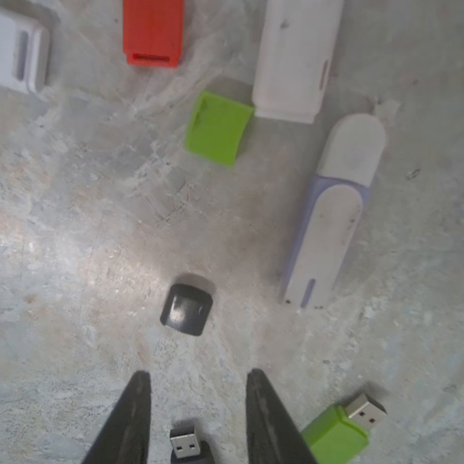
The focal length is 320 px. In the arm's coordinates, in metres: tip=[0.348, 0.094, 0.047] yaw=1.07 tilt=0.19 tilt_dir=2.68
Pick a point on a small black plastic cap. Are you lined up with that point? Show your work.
Small black plastic cap: at (186, 310)
Where the gripper would land: (201, 319)
Gap right in the image ≈ -0.005 m
Gap up in the image ≈ 0.003 m
Image right, in the arm's axes = (cos(yaw), sin(yaw)) = (cos(1.07), sin(1.07)) = (0.480, 0.877)
Image up, in the arm's axes = (-sin(yaw), cos(yaw)) = (-0.877, 0.480)
Move = gap right × image right + gap up × image up = -0.005 × (0.480, 0.877) + 0.003 × (-0.877, 0.480) = (-0.005, -0.003) m
New position = tip + move = (0.348, 0.094) + (-0.005, -0.003) = (0.343, 0.091) m
Distance to move = √((-0.005)² + (-0.003)²) = 0.006 m
Lined up (within 0.02 m)? 0.006 < 0.02, so yes
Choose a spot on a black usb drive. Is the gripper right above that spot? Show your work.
Black usb drive: at (189, 444)
Where the gripper would land: (201, 319)
Gap right in the image ≈ -0.004 m
Gap up in the image ≈ -0.070 m
Image right, in the arm's axes = (cos(yaw), sin(yaw)) = (cos(1.07), sin(1.07)) = (0.480, 0.877)
Image up, in the arm's axes = (-sin(yaw), cos(yaw)) = (-0.877, 0.480)
Move = gap right × image right + gap up × image up = -0.004 × (0.480, 0.877) + (-0.070) × (-0.877, 0.480) = (0.059, -0.037) m
New position = tip + move = (0.348, 0.094) + (0.059, -0.037) = (0.407, 0.057) m
Distance to move = √(0.059² + (-0.037)²) = 0.070 m
Lined up (within 0.02 m)? 0.070 ≥ 0.02, so no
